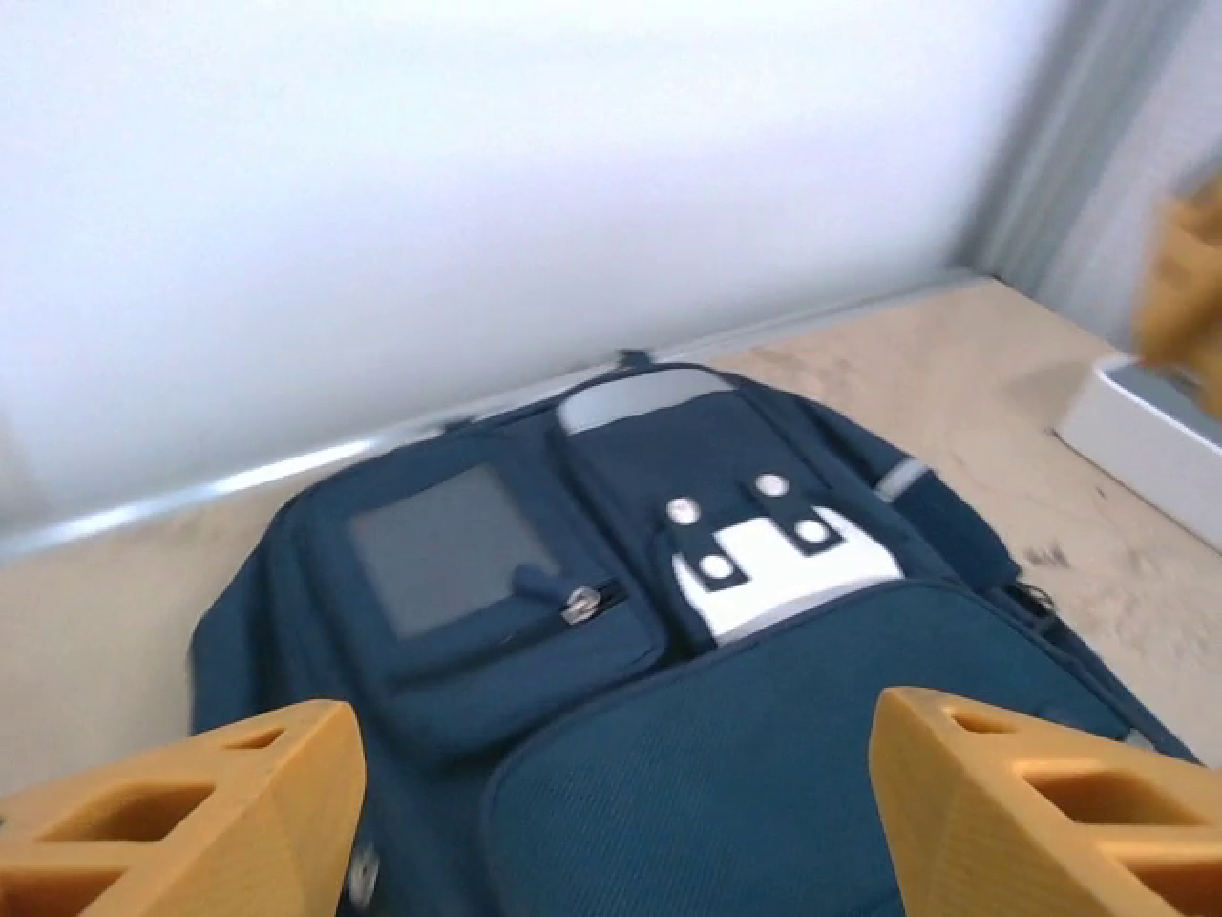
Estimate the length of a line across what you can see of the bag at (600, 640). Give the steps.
True size ≈ 41.8 cm
Edges: (193, 640), (1079, 640)
Size in the image = 1079 - 193 = 886 px
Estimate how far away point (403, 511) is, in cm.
36.7
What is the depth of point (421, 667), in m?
0.29
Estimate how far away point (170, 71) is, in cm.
35.1
